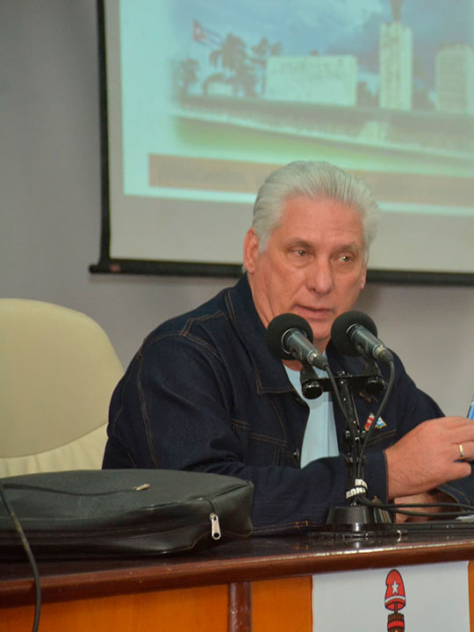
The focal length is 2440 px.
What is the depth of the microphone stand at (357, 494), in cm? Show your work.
Opposite edges: (343, 373), (348, 534)
Actual size ≈ 18.0 cm
Apparent size = √((348 − 343)² + (534 − 373)²) = 161 px
Depth = focal length × actual size ÷ apparent size = 2440 × 18.0 ÷ 161 = 272.8 cm
